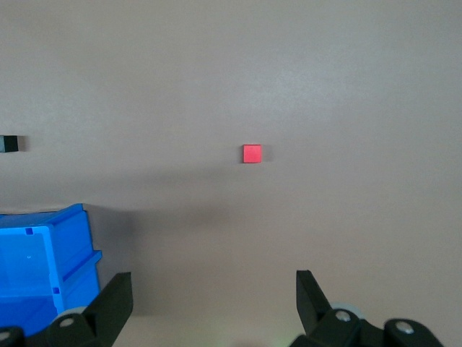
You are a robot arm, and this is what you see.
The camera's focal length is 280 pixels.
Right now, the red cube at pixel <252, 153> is 417 millimetres from the gripper tips.
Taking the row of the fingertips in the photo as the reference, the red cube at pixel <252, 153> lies above it.
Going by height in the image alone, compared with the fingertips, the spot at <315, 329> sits lower.
